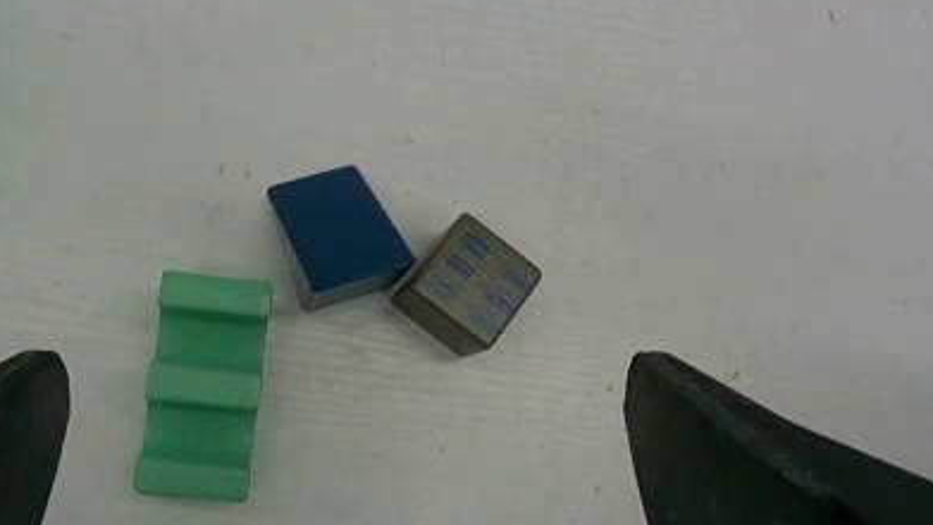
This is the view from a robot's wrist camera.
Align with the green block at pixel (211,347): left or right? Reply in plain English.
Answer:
Relative to the end effector, the green block at pixel (211,347) falls on the left.
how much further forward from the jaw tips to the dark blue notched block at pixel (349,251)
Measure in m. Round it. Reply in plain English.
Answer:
The forward offset of the dark blue notched block at pixel (349,251) from the gripper's fingertips along the gripper's pointing direction is 0.09 meters.
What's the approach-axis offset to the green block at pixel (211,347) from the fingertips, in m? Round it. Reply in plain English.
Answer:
In the pointing direction, the distance still to close between the jaws and the green block at pixel (211,347) is 0.08 meters.
